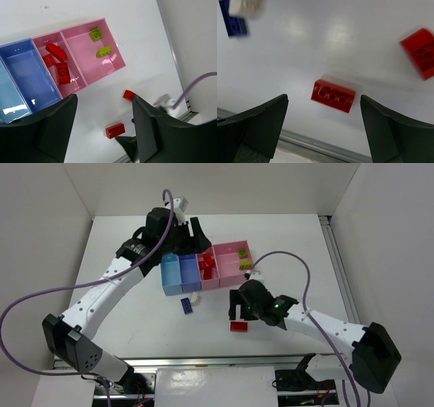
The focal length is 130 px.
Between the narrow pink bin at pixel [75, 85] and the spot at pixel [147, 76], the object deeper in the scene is the spot at pixel [147, 76].
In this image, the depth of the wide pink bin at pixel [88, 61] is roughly 45 centimeters.
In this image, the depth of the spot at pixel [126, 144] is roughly 33 centimeters.
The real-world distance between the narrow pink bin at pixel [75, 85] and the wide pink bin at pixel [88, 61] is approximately 9 centimeters.
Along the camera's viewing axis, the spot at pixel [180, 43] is 68 centimeters out.
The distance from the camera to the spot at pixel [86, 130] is 42 centimeters.
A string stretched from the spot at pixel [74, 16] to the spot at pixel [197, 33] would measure 54 centimeters.
